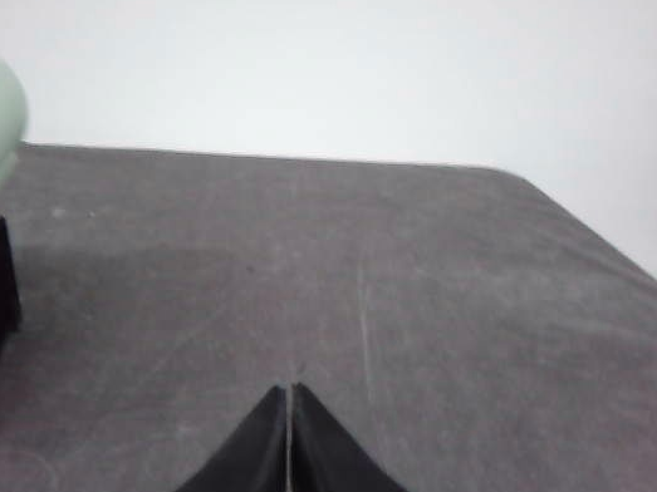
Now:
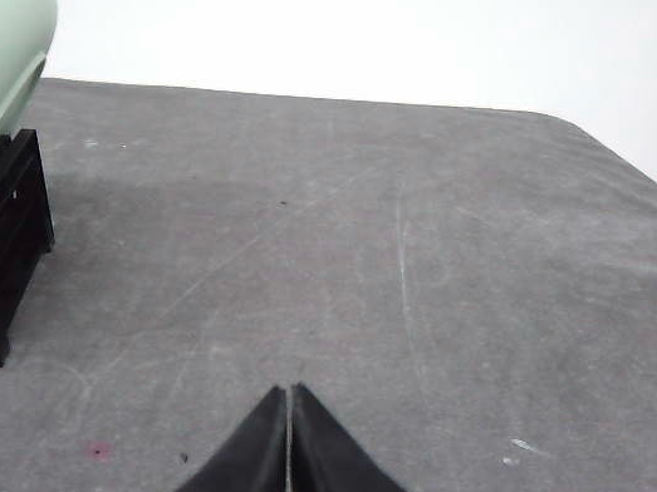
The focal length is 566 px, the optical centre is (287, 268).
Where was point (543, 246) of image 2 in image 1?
[497, 307]
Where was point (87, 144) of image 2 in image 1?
[55, 213]
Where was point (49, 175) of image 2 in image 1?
[18, 248]
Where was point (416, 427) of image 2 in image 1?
out of view
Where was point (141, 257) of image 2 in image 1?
[109, 333]
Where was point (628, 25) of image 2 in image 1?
[570, 87]
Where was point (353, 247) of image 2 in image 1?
[317, 314]
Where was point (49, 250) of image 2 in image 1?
[17, 330]
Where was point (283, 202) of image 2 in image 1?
[249, 269]
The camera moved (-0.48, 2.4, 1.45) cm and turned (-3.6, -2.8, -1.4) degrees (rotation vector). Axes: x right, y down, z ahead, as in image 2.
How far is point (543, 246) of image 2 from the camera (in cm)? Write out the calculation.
Match in image 1: (497, 307)
Lens distortion: small
Corrected for the turn = (497, 307) rotated by (3.6, 2.8, 1.4) degrees = (528, 277)
Shift in y = 277 - 246 = 31 px
Pixels from centre = 277 - 268 = 9 px
Depth = (focal length * move down - pixels from centre * move ahead) / shift = (566 * 2.4 - 9 * 1.45) / 31 = (1358.4 - 13.05) / 31 = 1345.35 / 31 = 43.4 cm
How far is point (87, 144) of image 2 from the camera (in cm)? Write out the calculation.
Match in image 1: (55, 213)
Lens distortion: small
Corrected for the turn = (55, 213) rotated by (3.6, 2.8, 1.4) degrees = (87, 173)
Shift in y = 173 - 144 = 29 px
Pixels from centre = 173 - 268 = -95 px
Depth = (focal length * move down - pixels from centre * move ahead) / shift = (566 * 2.4 - (-95) * 1.45) / 29 = (1358.4 - (-137.75)) / 29 = 1496.15 / 29 = 51.6 cm
